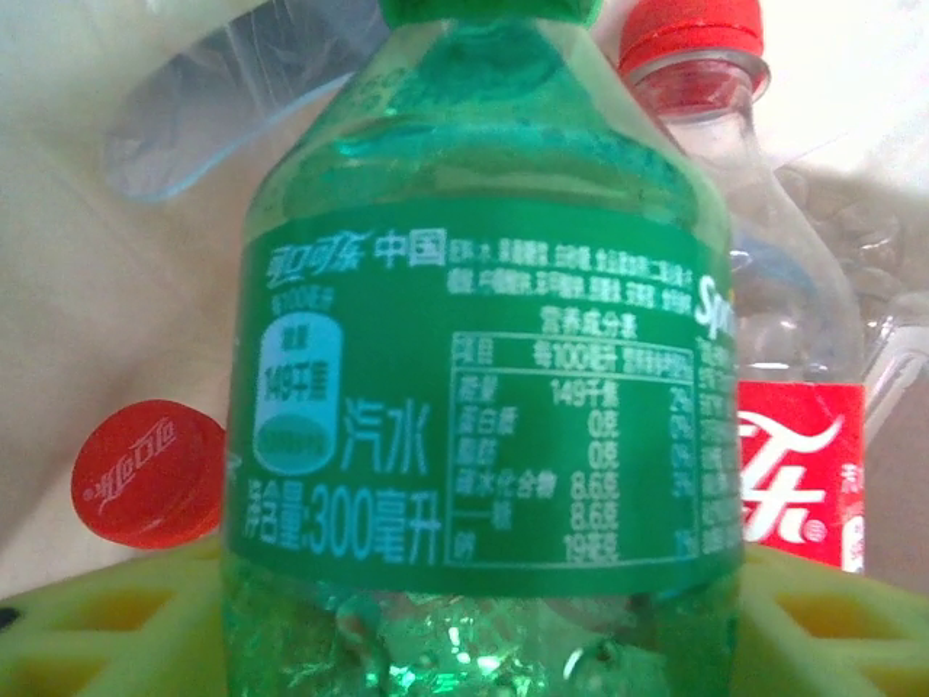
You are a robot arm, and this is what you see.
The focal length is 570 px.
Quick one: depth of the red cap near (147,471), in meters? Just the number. 0.113
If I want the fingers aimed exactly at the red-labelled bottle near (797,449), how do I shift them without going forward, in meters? 0.055 right; 0.015 up
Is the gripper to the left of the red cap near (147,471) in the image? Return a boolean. False
